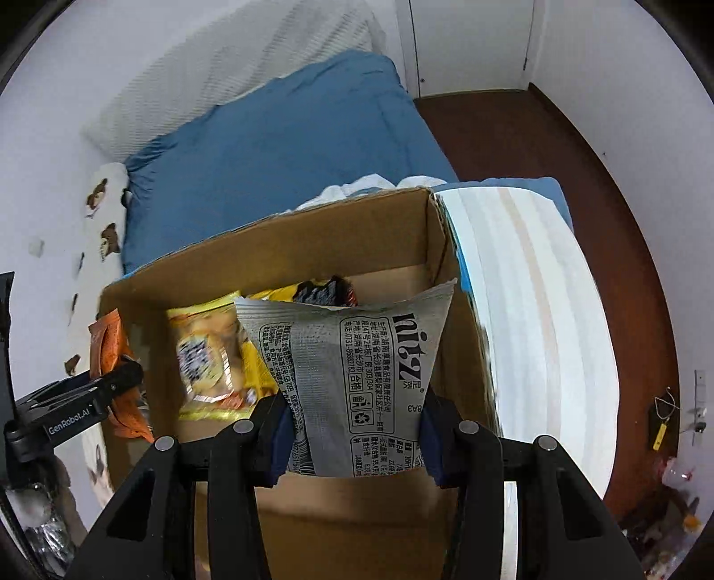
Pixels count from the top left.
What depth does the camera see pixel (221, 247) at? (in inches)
7.3
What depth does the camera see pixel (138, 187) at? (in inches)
40.9
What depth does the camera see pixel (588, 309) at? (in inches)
8.0
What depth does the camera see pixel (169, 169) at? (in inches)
39.3
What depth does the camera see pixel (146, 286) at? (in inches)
9.0
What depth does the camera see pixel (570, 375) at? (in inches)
7.8
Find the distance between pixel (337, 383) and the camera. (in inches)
3.6
